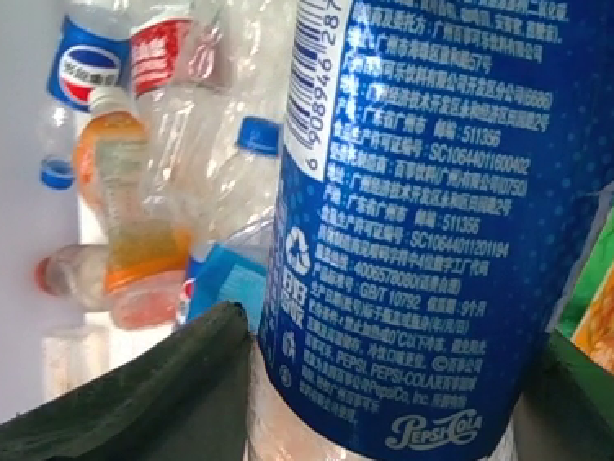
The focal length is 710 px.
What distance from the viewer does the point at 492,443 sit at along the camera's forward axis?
11.1 cm

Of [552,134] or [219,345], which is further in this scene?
[219,345]

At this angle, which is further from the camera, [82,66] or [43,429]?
[82,66]

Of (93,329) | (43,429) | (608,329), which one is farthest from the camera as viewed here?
(93,329)

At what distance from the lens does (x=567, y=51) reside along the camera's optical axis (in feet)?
0.274

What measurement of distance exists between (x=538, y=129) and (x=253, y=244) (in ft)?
1.215

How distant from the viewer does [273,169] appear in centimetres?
47.1

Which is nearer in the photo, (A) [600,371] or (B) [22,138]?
(A) [600,371]

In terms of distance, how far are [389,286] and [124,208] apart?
43.7cm

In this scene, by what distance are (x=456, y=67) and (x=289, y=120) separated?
0.028 meters

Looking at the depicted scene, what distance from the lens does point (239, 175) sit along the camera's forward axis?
474 millimetres

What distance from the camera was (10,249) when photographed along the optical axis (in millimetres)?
703

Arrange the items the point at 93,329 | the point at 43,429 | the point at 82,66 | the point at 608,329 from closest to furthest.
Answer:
1. the point at 43,429
2. the point at 608,329
3. the point at 82,66
4. the point at 93,329

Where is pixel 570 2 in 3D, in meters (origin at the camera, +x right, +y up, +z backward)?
(0.032, 0.027, -0.082)

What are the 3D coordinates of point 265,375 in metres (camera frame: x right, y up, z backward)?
(-0.007, -0.024, -0.119)

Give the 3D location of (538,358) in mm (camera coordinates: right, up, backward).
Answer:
(36, -20, -107)

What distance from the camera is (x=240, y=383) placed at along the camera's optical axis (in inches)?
5.20

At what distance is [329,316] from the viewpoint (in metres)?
0.103

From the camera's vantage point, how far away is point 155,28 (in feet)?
1.704

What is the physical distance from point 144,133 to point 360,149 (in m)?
0.464

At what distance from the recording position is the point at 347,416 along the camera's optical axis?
10.7 centimetres

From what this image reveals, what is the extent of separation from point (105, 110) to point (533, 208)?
21.80 inches
